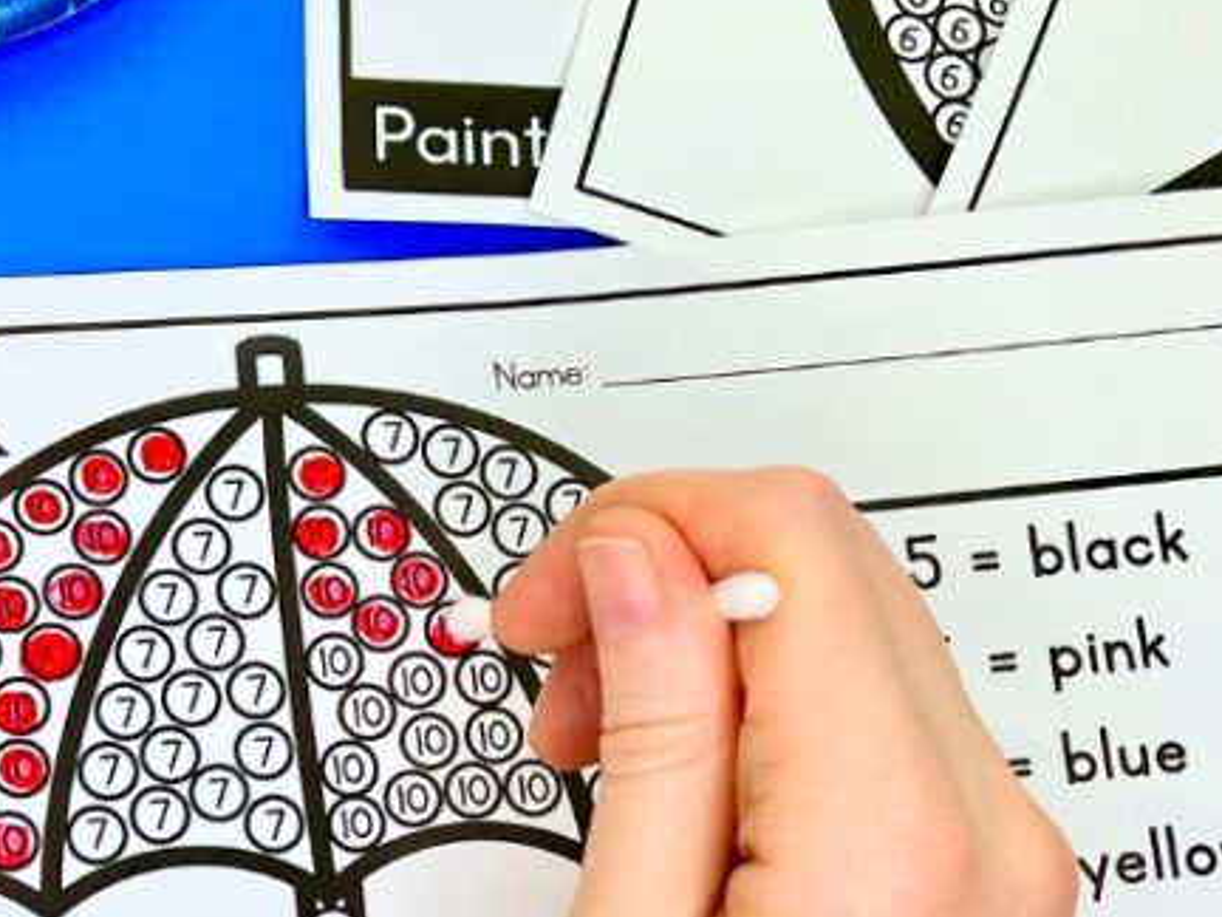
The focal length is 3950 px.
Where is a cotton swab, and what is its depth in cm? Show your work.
Location: (725, 595)
Endpoints: (439, 621), (779, 595)
Apparent size = sqrt((779 - 439)^2 + (621 - 595)^2) = 341 px
Actual size: about 4.2 cm
Distance from the camera = focal length * actual size / apparent size = 3950 * 4.2 / 341 = 48.7 cm
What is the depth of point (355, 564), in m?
0.553
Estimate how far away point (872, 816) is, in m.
0.485
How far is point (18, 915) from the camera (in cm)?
54.0
